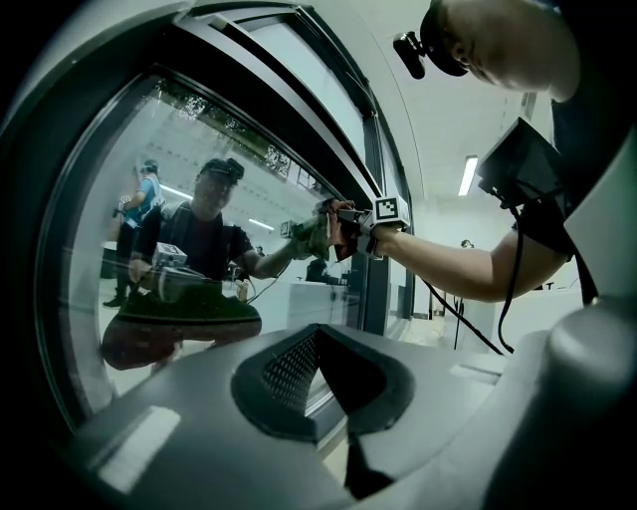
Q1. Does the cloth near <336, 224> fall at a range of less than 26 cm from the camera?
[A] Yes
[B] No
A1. B

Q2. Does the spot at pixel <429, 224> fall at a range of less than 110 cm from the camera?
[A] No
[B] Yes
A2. A

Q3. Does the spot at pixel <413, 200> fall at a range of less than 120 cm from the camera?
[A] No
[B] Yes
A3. A

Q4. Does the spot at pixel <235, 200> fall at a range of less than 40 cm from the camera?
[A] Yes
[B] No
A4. A

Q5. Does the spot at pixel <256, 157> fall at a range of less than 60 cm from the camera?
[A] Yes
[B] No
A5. A

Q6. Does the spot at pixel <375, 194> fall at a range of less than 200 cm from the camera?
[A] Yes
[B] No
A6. A

